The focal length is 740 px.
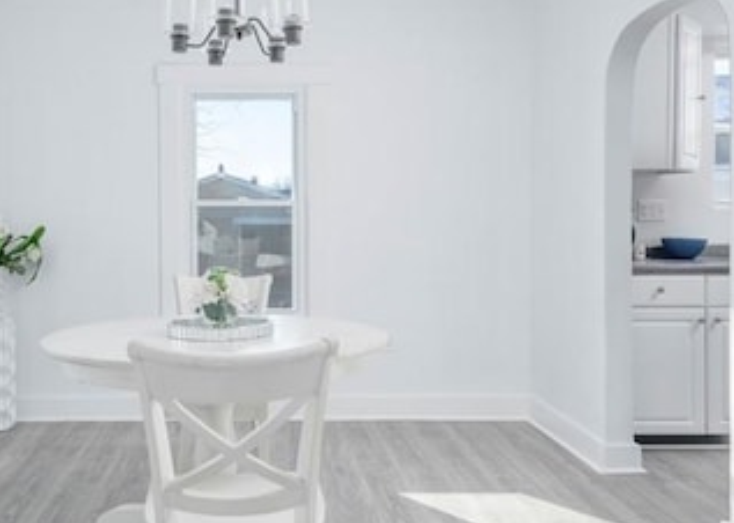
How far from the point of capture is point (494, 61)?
15.0 feet

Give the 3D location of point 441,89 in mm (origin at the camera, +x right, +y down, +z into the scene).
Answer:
(418, -1040, 4532)

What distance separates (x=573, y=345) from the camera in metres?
4.15

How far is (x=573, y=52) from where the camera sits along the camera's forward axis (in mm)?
4080

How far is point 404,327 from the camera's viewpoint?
181 inches

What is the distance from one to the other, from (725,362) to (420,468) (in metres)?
1.69

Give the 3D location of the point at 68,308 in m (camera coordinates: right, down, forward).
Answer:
(-1.79, 0.29, 4.21)

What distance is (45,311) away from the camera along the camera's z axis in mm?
4184

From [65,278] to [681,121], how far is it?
3.70m

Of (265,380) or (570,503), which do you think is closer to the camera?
(265,380)

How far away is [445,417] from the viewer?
4623mm

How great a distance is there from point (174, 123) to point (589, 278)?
7.95 ft

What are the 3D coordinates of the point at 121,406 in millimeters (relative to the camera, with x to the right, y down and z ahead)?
(-1493, 879, 4326)

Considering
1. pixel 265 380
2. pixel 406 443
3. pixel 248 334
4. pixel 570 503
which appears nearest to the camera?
pixel 265 380

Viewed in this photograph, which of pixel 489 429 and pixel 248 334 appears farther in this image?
pixel 489 429

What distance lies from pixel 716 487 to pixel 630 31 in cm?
208

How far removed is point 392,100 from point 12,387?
111 inches

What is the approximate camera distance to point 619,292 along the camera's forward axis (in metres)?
3.80

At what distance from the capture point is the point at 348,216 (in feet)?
14.7

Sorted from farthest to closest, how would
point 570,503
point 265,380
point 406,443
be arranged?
point 406,443 > point 570,503 > point 265,380

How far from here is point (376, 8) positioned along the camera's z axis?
443cm

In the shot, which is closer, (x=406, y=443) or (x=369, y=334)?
(x=369, y=334)

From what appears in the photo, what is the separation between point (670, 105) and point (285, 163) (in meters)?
2.23
